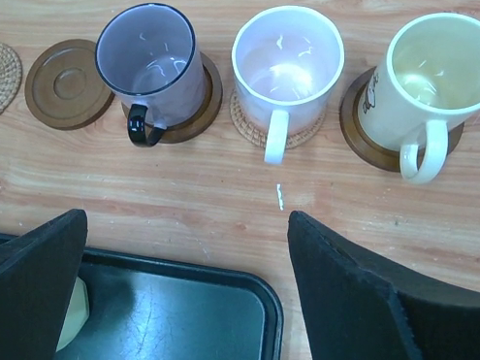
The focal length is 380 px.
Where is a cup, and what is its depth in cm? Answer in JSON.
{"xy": [444, 67], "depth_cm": 31.6}
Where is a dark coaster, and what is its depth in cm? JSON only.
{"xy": [181, 132], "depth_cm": 38.8}
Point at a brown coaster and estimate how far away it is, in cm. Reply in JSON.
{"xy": [67, 95], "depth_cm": 42.7}
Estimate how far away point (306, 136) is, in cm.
37.3
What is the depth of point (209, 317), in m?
0.349
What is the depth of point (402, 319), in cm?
6.7
